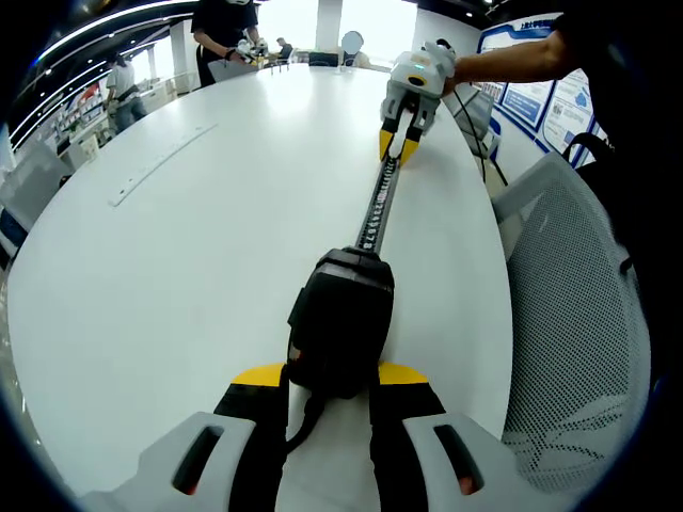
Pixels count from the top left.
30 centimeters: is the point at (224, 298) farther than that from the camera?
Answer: No.
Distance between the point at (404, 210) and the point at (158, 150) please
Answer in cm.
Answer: Approximately 51.4 centimeters.
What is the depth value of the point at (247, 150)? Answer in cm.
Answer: Approximately 32.2 centimeters.
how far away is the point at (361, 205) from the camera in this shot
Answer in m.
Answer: Approximately 0.261 meters.
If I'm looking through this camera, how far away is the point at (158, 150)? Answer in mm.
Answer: Approximately 334 millimeters.
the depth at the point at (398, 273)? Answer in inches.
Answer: Approximately 8.3 inches.
